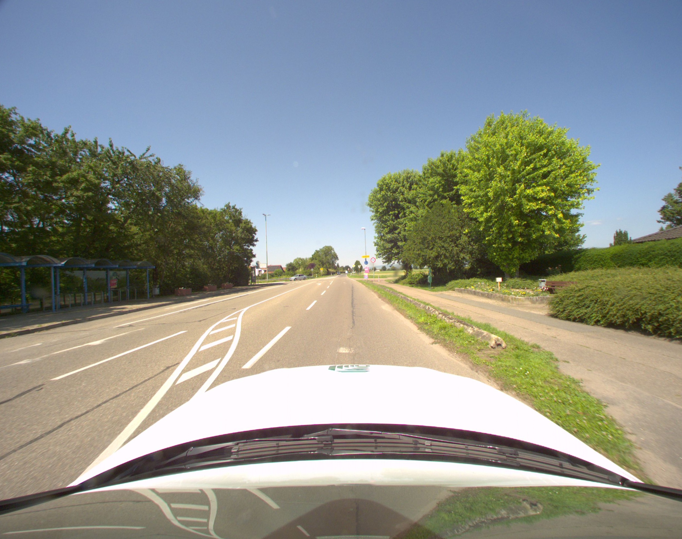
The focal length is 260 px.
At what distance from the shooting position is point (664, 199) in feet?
79.1

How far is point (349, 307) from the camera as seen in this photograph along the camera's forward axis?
1032 centimetres

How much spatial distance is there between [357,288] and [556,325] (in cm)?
1426

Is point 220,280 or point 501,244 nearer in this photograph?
point 501,244

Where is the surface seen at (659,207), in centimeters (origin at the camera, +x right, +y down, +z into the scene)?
(3026, -574, 2459)

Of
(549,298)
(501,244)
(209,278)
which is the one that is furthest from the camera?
(209,278)

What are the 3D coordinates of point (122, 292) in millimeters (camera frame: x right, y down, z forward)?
(-16976, 1869, 19406)

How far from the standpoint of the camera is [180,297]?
19631mm

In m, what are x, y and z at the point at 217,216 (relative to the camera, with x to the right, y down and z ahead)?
(-15.24, -5.99, 30.26)

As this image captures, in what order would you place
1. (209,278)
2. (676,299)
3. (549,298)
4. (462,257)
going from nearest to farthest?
(676,299) < (549,298) < (462,257) < (209,278)

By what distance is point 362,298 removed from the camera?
43.8 feet

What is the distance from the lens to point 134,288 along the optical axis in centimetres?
2018

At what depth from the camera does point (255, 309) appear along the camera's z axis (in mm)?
10517

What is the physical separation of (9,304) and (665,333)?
24.9 m

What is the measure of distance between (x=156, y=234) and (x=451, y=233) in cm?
2323

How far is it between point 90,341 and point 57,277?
13874 mm

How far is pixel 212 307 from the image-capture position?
12511mm

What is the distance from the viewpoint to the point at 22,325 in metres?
9.55

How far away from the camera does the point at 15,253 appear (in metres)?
13.1

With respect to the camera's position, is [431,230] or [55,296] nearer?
[55,296]

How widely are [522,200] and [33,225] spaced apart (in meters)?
29.0

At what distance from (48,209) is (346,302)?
15.4 metres

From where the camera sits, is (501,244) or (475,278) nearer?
(501,244)
